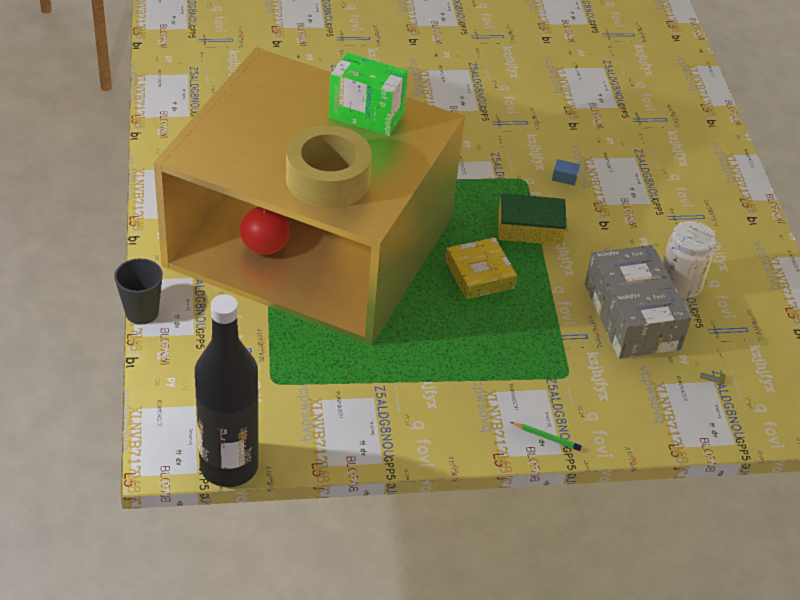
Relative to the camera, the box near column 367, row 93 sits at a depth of 1.95 m.
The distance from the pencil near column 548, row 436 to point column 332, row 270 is 0.41 m.
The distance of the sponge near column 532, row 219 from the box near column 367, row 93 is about 0.34 m.
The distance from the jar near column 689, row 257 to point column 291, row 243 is 0.58 m.
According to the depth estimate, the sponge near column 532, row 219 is 2.12 m from the camera.
